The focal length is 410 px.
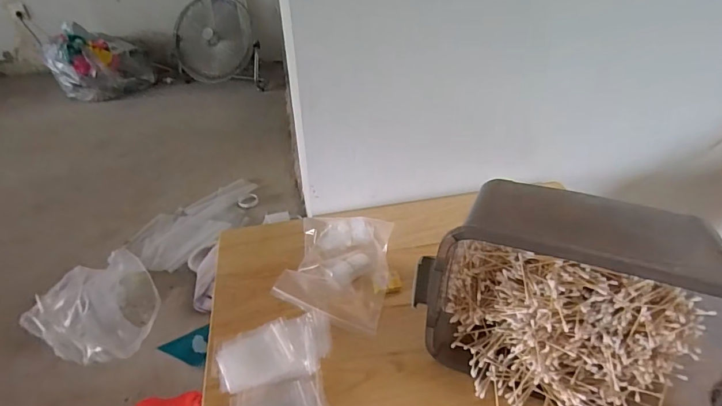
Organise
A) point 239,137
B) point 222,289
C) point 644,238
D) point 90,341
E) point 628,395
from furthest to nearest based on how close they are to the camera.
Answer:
1. point 239,137
2. point 90,341
3. point 222,289
4. point 628,395
5. point 644,238

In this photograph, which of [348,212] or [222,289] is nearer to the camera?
[222,289]

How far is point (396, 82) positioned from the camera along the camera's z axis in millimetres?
855

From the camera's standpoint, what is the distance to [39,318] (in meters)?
1.195

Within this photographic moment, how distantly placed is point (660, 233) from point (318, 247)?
0.545m

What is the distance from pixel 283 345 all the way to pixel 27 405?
1.061 meters

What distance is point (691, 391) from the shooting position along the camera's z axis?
567 millimetres

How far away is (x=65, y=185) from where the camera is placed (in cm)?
174.1

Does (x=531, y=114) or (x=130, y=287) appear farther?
(x=130, y=287)

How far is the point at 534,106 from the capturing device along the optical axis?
84.2 cm

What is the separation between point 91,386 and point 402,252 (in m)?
1.028

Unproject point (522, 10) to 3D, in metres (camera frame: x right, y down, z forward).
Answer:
(0.310, -0.370, 0.797)

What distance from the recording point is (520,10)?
31.42 inches

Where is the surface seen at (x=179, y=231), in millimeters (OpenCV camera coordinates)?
(-720, 112, 1656)

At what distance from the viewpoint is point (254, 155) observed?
7.062 feet

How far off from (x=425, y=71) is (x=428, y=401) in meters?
0.614

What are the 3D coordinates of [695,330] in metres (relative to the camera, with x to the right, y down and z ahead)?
(0.446, 0.170, 0.541)

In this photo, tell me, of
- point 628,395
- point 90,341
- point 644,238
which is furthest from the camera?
point 90,341

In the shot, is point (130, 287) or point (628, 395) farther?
point (130, 287)

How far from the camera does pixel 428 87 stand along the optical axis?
859 mm

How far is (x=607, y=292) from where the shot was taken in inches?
21.43

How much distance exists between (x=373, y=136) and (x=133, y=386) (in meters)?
0.976

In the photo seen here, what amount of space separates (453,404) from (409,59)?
63.3 centimetres
